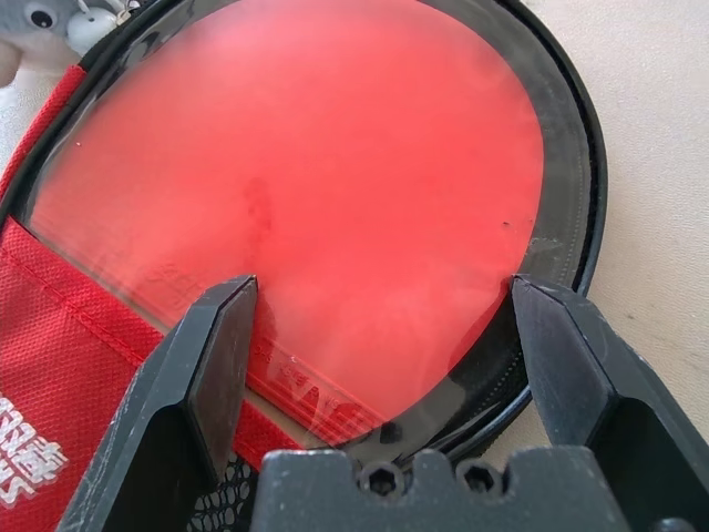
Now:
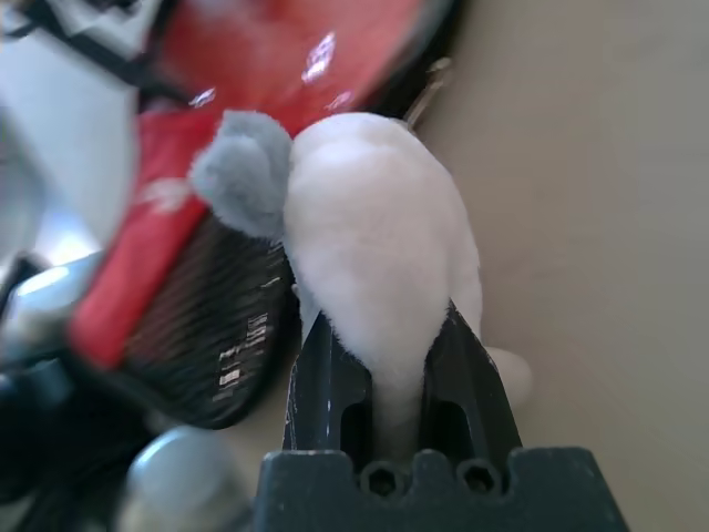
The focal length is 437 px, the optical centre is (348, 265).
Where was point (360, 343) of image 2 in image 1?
out of view
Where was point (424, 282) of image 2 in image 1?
out of view
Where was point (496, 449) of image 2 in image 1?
on the gripper
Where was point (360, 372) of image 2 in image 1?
on the gripper
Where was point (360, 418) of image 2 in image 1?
on the gripper
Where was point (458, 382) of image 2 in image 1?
on the gripper
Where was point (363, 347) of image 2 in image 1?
out of view
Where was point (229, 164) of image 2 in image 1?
out of view
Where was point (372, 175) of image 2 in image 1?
out of view
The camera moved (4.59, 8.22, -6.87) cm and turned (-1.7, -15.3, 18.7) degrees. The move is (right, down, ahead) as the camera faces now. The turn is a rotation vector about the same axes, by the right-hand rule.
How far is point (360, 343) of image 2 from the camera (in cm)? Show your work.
Match in image 1: out of view, so can't triangulate
Depth by eye ≈ 9.0 cm
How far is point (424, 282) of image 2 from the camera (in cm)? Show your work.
Match in image 1: out of view, so can't triangulate
Depth by eye ≈ 9.8 cm
